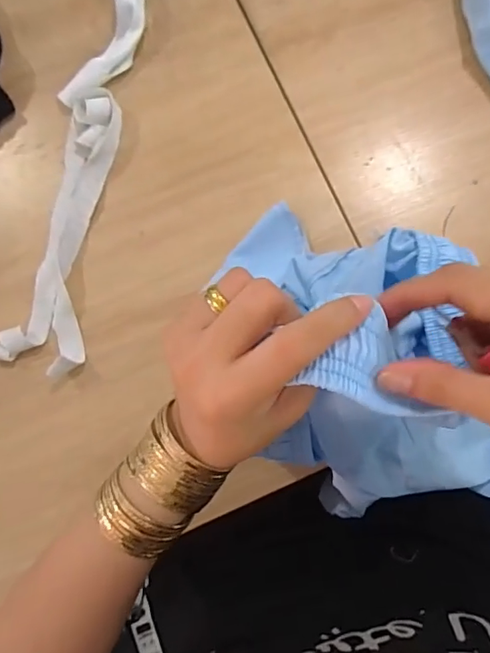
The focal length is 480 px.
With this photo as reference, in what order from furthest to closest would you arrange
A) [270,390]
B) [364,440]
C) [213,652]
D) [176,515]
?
[213,652] > [364,440] > [176,515] > [270,390]

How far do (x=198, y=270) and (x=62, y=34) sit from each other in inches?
11.47

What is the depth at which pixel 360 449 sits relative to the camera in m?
0.330

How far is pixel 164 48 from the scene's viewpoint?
1.541 feet

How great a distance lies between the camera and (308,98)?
0.447 meters

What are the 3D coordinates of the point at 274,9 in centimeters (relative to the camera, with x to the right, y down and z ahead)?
(3.1, -31.9, 46.0)

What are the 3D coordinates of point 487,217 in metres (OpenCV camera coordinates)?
(0.220, -0.100, 0.415)

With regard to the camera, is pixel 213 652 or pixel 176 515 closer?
pixel 176 515

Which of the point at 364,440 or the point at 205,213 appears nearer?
the point at 364,440

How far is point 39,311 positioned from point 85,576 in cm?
23.6

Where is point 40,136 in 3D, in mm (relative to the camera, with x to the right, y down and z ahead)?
(-194, -184, 466)

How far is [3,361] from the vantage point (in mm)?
443

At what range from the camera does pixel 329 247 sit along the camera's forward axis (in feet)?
1.401

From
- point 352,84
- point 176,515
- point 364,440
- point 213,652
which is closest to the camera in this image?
point 176,515

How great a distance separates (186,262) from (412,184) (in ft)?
0.720

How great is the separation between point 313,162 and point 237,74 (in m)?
0.120

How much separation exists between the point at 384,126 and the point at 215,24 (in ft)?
0.658

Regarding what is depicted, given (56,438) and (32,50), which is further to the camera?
(32,50)

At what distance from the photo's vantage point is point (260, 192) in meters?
0.447

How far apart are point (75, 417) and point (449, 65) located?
1.568ft

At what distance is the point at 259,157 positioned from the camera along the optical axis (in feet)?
1.480

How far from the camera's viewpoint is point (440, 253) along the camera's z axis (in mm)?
341

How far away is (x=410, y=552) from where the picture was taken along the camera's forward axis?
0.370 meters
